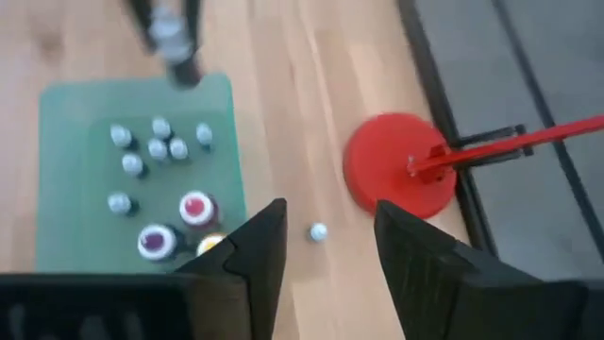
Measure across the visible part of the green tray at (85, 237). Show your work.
True size ~ 22.1 cm
Opposite edges: (39, 181), (240, 170)
Size in the image = sqrt((240 - 39)**2 + (181 - 170)**2) = 201 px
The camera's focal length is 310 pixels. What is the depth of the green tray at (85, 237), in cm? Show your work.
Depth = focal length * true size / size in the image = 310 * 22.1 / 201 = 34.1 cm
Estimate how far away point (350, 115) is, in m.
0.425
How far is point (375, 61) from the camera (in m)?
0.456
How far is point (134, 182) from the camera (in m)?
0.358
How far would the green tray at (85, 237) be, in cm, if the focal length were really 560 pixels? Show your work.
Depth = focal length * true size / size in the image = 560 * 22.1 / 201 = 61.6 cm
